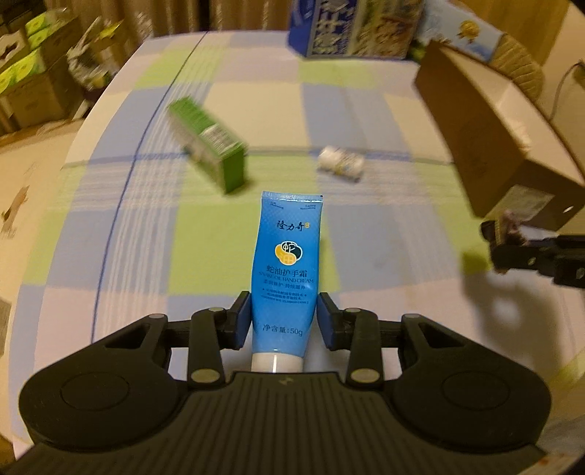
[request] Say the depth of the blue hand cream tube at [286, 270]. (in m)
[reply] 0.166 meters.
[request] distance camera the open cardboard box at [486, 146]
(in m)
[reply] 0.270 meters.
[request] Tell me if the white pill bottle at [340, 162] is beyond 0.2 meters from the camera. True or false?
[reply] True.
[request] How far do you reckon the open cardboard box at [486, 146] is from the white pill bottle at [340, 162], in m?
[reply] 0.201 meters.
[request] Along the viewing direction, how far away is the surface at [255, 284], in m?
[reply] 0.160 meters.
[request] For this image, determine the depth of the green carton at [208, 141]. (in m)
[reply] 0.242 meters.
